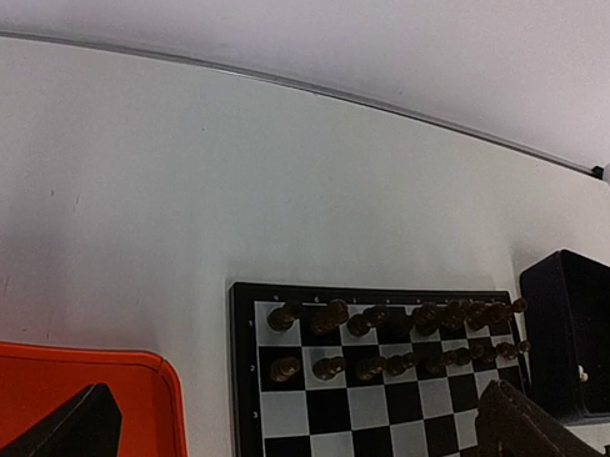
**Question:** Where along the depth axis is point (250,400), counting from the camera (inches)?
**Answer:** 10.3

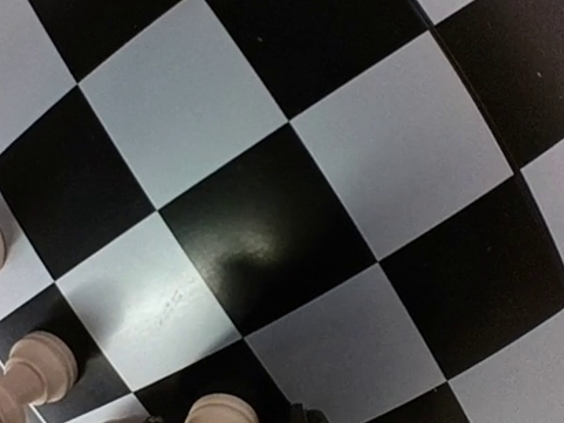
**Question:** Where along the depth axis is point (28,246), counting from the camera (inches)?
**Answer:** 3.8

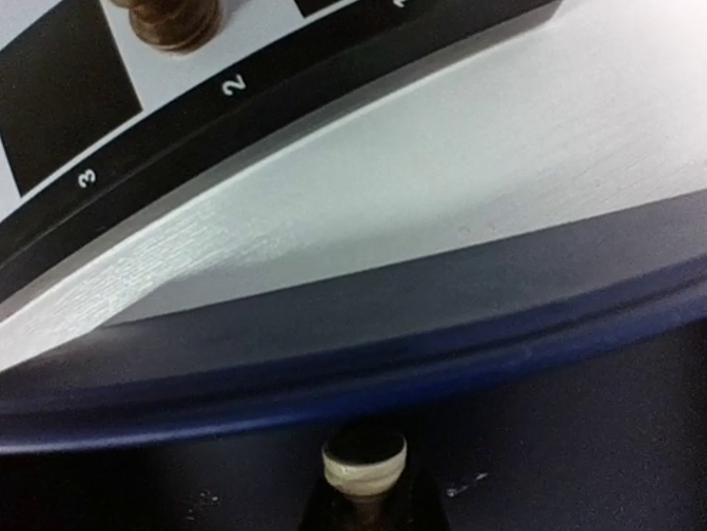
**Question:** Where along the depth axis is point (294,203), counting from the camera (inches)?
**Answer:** 3.7

